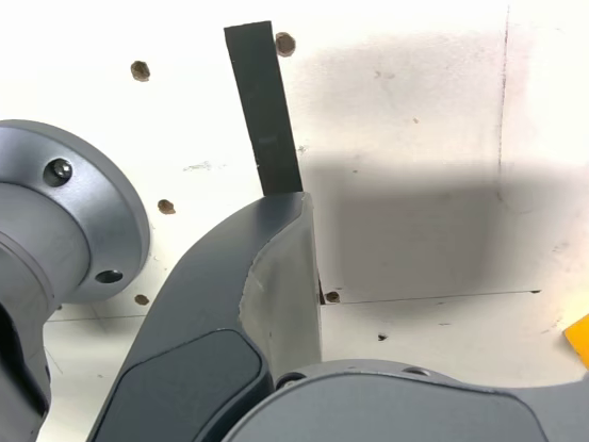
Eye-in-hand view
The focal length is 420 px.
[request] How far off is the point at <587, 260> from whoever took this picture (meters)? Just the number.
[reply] 0.209
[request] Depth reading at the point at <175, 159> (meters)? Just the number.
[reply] 0.202
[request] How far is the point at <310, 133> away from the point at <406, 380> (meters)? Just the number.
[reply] 0.145
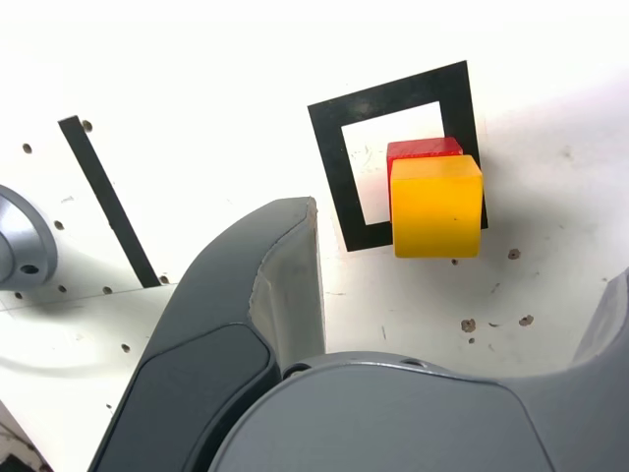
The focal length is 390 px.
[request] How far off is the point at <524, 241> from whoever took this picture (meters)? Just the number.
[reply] 0.253
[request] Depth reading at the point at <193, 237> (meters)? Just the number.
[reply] 0.306
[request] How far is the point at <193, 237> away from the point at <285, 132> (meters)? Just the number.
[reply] 0.116
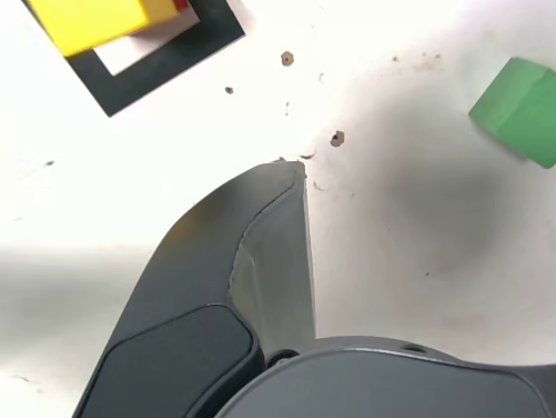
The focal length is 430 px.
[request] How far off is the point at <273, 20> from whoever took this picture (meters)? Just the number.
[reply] 0.235
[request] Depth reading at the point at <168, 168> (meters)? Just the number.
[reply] 0.278
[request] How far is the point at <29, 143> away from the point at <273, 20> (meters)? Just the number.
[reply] 0.169
